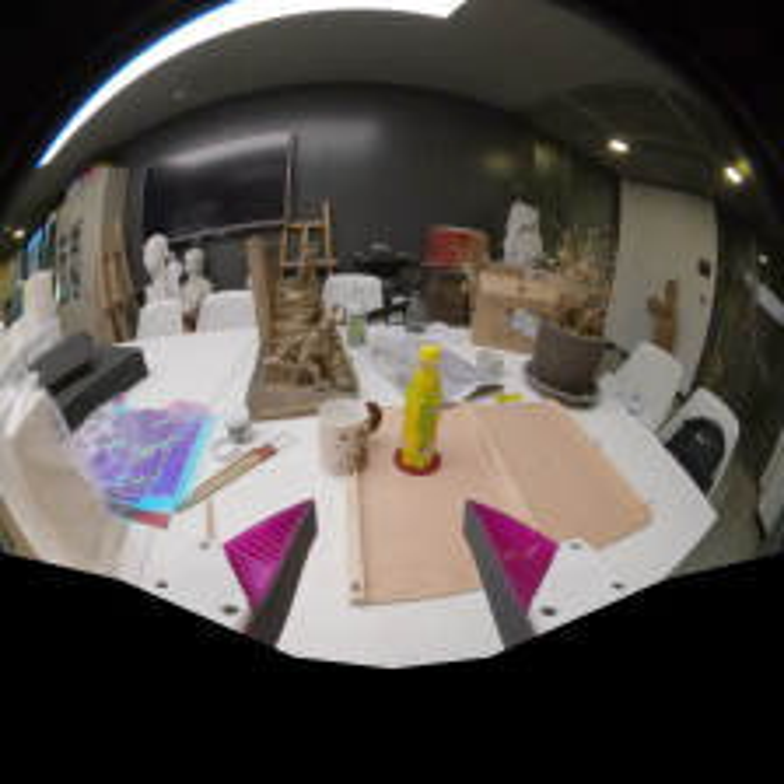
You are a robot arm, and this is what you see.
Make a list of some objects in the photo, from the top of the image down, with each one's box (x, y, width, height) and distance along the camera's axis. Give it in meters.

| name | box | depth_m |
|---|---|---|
| black television | [144, 133, 150, 109] | 1.831 |
| cardboard box | [427, 228, 63, 38] | 2.110 |
| white plaster bust | [144, 234, 38, 67] | 1.893 |
| brown sculpture | [248, 238, 109, 182] | 0.688 |
| white plaster bust | [178, 248, 36, 64] | 2.030 |
| cardboard box | [472, 262, 88, 92] | 1.024 |
| white chair | [322, 273, 60, 39] | 1.876 |
| white chair | [196, 290, 60, 42] | 1.468 |
| white chair | [136, 298, 50, 42] | 1.478 |
| yellow bottle | [399, 346, 42, 123] | 0.468 |
| white mug | [318, 399, 64, 77] | 0.561 |
| wooden board | [357, 402, 294, 200] | 0.570 |

